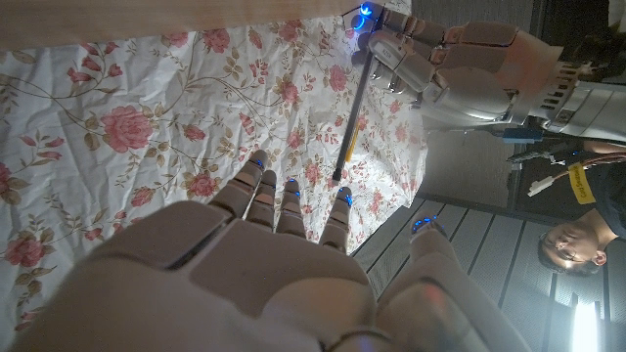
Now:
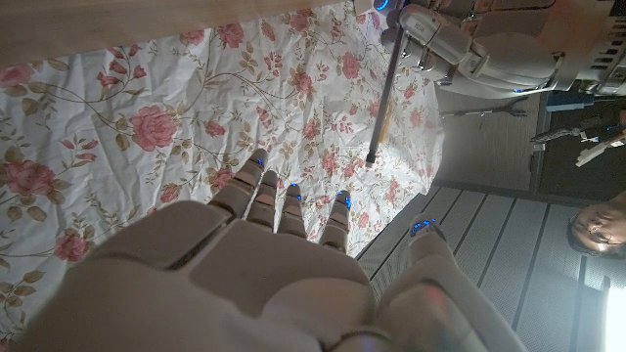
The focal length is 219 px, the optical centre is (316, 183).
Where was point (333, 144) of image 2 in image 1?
[317, 154]
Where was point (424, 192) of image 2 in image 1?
[408, 204]
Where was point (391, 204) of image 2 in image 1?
[374, 216]
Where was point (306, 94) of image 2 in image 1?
[291, 103]
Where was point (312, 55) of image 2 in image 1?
[299, 65]
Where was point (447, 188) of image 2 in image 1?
[431, 201]
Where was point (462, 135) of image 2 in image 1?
[445, 151]
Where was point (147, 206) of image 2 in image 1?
[115, 210]
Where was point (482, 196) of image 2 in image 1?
[464, 210]
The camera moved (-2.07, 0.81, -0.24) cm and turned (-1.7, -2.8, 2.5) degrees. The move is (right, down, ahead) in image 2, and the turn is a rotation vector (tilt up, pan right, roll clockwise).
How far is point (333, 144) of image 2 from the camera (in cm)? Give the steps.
Match in image 1: (317, 154)
Lens distortion: small
Corrected for the turn = (317, 154) rotated by (1.7, 2.8, -2.5) degrees = (326, 147)
Shift in x = 326 - 333 = -7 px, too small to triangulate
Depth by eye ≈ 70.7 cm
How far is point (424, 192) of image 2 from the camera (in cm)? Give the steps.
Match in image 1: (408, 204)
Lens distortion: small
Corrected for the turn = (408, 204) rotated by (1.7, 2.8, -2.5) degrees = (421, 194)
Shift in x = 421 - 424 = -3 px, too small to triangulate
Depth by eye ≈ 113.3 cm
